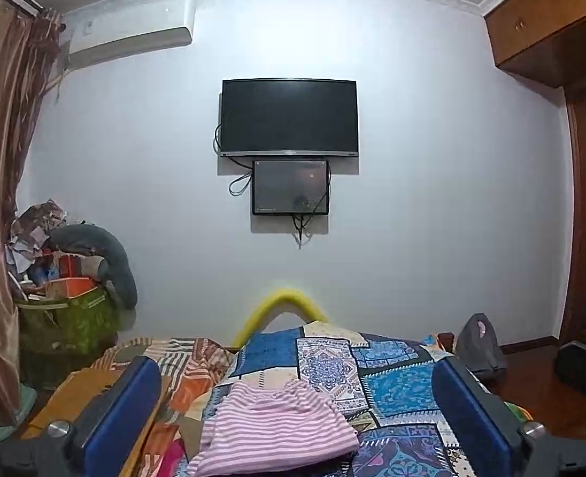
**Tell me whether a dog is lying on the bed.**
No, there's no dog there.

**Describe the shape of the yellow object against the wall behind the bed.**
A curved arch

**Kindly provide the distance between the spot at pixel <458, 473> and the spot at pixel <74, 332>. (in feet)**
Approx. 5.4 ft

**How much farther into the scene does the spot at pixel <403, 230> lie than the spot at pixel <74, 332>? (in feet)**
Approx. 1.8 ft

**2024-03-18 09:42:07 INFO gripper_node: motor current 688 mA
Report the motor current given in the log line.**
688 mA

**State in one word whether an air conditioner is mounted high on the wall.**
Yes

**How far off is the TV seen at <288, 116> from whoever took this picture? (in feet)**
Approx. 5.5 ft

**how about the spot seen at <274, 428>, is it farther than 4 ft from the camera
(yes/no)**
No

